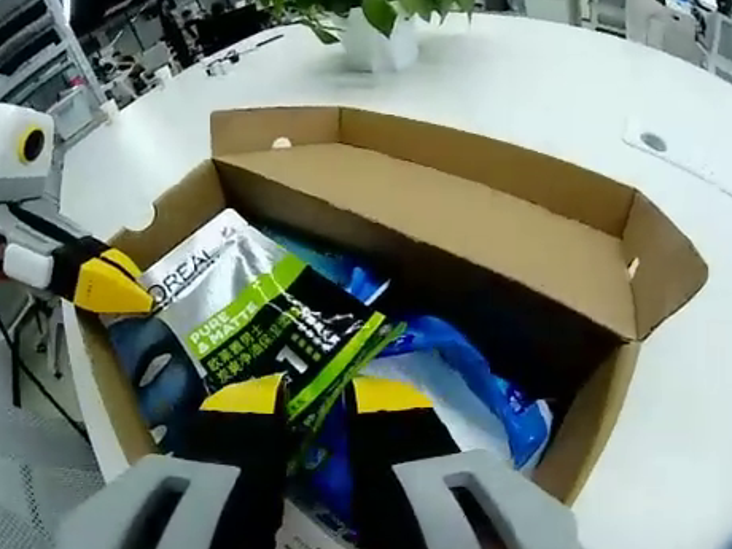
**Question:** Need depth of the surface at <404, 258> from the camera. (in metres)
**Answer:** roughly 0.155 metres

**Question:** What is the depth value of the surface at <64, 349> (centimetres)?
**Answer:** roughly 121.4 centimetres

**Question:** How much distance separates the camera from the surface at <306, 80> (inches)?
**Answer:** roughly 22.4 inches

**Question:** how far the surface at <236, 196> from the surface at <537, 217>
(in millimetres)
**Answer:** roughly 225 millimetres

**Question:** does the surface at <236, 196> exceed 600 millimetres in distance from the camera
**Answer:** nope

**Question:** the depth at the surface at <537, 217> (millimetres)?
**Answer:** roughly 206 millimetres

